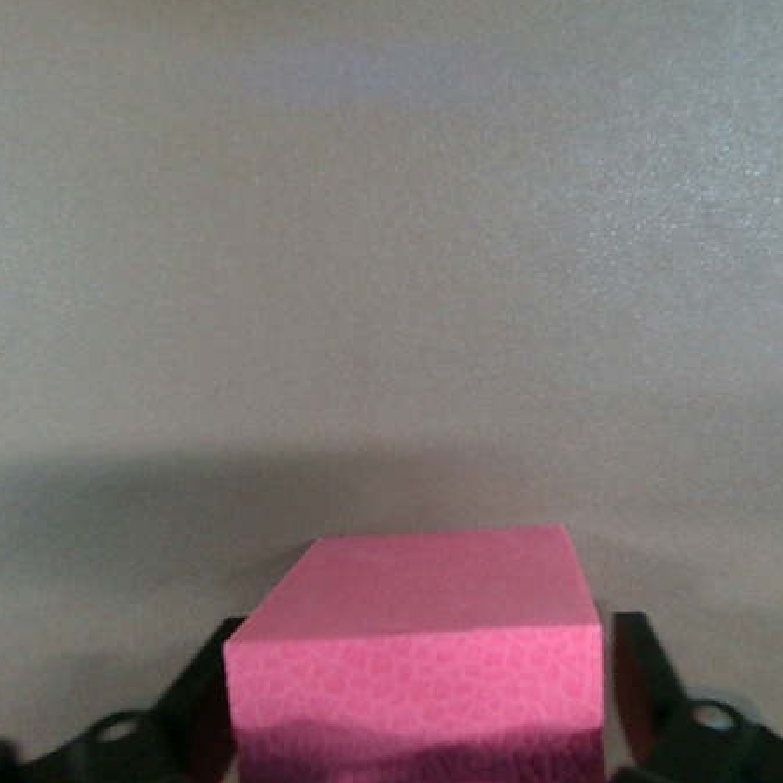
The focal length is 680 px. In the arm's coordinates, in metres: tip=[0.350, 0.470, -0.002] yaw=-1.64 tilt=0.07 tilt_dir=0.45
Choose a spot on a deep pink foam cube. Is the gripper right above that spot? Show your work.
Deep pink foam cube: pixel (418, 667)
Spot straight below the gripper: (438, 628)
Offset right in the image ≈ 0.003 m
Offset up in the image ≈ 0.018 m, ignoring height (the point only appears below the landing spot because of the viewpoint)
Image right, in the arm's axes = (cos(yaw), sin(yaw)) = (cos(-1.64), sin(-1.64)) = (-0.069, -0.998)
Image up, in the arm's axes = (-sin(yaw), cos(yaw)) = (0.998, -0.069)
Move = offset right × image right + offset up × image up = 0.003 × (-0.069, -0.998) + 0.018 × (0.998, -0.069) = (0.018, -0.004) m
New position = tip + move = (0.350, 0.470) + (0.018, -0.004) = (0.368, 0.466) m
Length of the move = √(0.018² + (-0.004)²) = 0.018 m
Lined up (within 0.02 m)? 0.018 < 0.02, so yes
